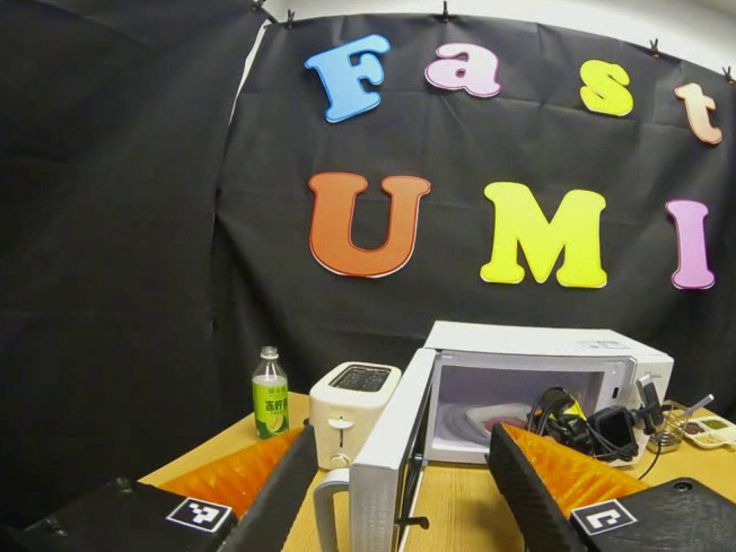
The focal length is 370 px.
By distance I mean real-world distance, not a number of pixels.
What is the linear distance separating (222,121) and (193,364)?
734 mm

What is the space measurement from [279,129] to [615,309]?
105.4cm

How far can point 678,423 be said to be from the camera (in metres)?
0.42

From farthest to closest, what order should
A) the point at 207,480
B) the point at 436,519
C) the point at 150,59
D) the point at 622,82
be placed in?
the point at 622,82 > the point at 150,59 > the point at 436,519 > the point at 207,480

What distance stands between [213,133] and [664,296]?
130.2cm

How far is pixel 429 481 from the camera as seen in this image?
470 millimetres

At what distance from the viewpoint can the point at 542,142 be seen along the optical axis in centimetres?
82.7

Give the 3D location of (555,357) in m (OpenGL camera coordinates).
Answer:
(0.268, -0.136, -0.458)

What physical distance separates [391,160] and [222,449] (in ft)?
2.75

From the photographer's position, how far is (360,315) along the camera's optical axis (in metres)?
0.87

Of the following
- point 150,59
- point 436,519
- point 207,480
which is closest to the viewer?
point 207,480

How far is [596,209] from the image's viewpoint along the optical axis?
785 mm

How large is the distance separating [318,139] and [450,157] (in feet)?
1.19

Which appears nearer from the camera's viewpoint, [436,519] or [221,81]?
[436,519]

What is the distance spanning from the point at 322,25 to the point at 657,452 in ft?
5.22

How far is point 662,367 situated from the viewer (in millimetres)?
387

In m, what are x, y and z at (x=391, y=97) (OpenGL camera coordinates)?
(0.050, 0.569, -0.902)

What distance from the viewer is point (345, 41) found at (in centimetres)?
91.5

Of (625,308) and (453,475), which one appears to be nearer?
(453,475)

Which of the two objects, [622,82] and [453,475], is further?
[622,82]

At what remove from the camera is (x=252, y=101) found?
0.91 metres

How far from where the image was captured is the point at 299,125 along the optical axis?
919 mm

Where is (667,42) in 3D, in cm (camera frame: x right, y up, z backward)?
(111.7, 105.7, -72.6)
